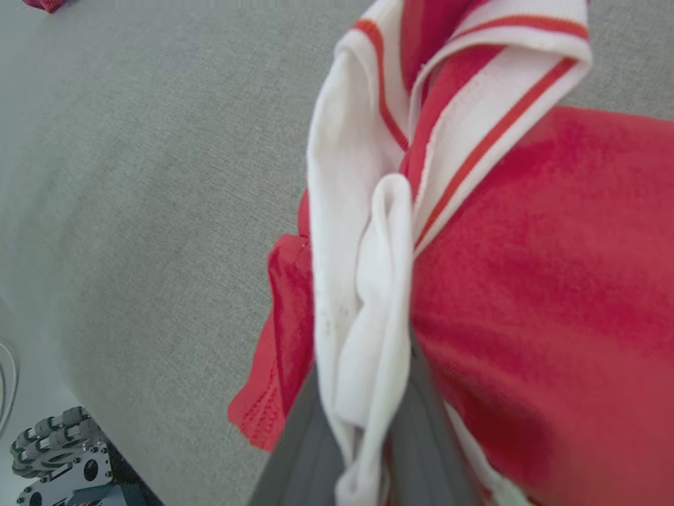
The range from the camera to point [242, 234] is 17.9 cm.
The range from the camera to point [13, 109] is 33.3 cm.
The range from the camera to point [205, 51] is 23.4 cm.
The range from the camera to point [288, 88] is 19.5 cm.
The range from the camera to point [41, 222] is 25.9 cm.
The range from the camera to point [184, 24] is 25.7 cm.
